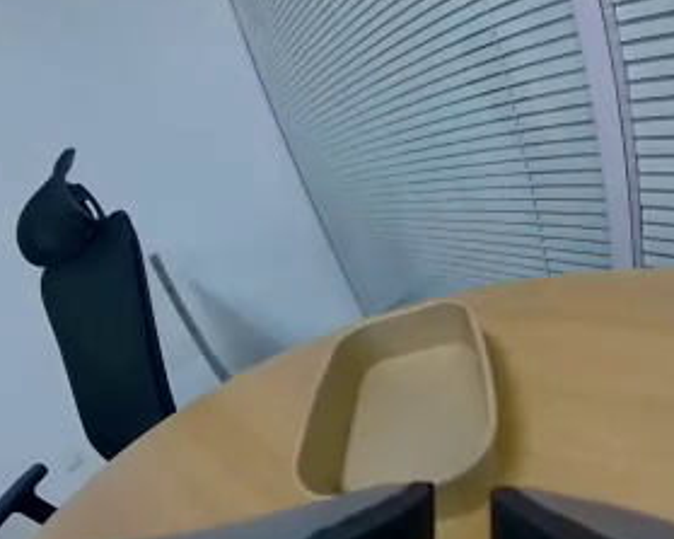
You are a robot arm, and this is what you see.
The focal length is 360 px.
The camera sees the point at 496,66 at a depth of 48 centimeters.
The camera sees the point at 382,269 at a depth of 116 centimeters.
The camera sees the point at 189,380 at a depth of 136 centimeters.
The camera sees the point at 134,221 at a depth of 126 centimeters.
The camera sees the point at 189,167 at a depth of 128 centimeters.
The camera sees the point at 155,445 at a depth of 40 centimeters.
